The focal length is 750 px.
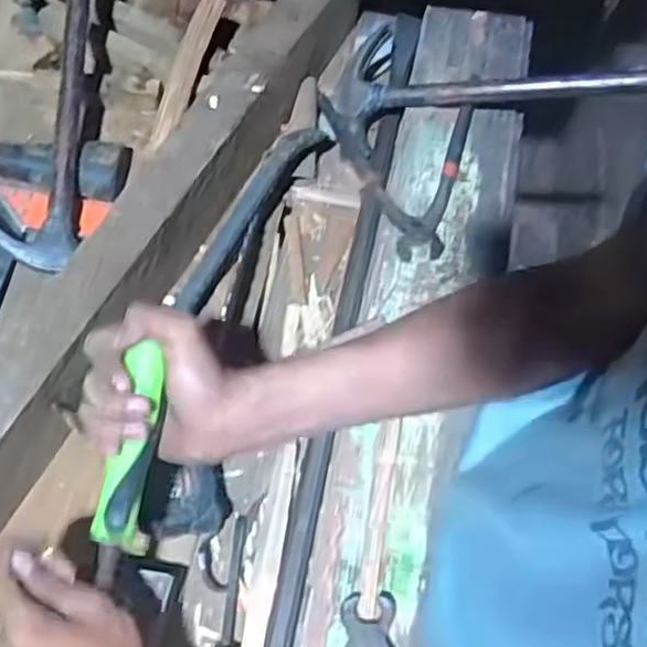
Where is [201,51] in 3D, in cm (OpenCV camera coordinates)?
(-12.0, -26.7, 71.4)

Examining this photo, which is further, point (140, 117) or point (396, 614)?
point (140, 117)

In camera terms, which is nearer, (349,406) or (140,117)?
(349,406)

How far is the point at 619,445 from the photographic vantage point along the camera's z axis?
30.8 centimetres

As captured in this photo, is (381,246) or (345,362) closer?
(345,362)

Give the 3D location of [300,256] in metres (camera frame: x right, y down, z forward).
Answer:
(-0.021, -0.061, 0.678)

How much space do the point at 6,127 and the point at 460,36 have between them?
464mm

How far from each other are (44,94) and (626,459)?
24.67 inches

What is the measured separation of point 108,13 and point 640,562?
704mm

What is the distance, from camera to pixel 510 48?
723 millimetres

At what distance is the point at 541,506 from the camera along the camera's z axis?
0.373m

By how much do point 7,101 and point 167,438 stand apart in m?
0.419

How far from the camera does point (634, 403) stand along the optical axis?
30.8 cm

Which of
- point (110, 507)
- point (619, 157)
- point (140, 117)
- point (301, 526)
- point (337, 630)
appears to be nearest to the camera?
point (110, 507)

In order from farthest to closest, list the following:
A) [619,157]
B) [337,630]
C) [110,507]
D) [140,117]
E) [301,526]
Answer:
[619,157] > [140,117] > [301,526] > [337,630] > [110,507]

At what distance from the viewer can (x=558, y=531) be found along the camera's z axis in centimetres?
34.8

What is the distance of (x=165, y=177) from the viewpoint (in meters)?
0.588

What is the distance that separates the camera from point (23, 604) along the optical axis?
1.461 feet

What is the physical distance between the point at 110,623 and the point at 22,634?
0.050 meters

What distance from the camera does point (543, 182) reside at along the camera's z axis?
162.7cm

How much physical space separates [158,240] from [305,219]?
6.53 inches

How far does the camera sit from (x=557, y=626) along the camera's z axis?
33.9 cm

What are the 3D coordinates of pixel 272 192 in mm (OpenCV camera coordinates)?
(-45, -115, 648)
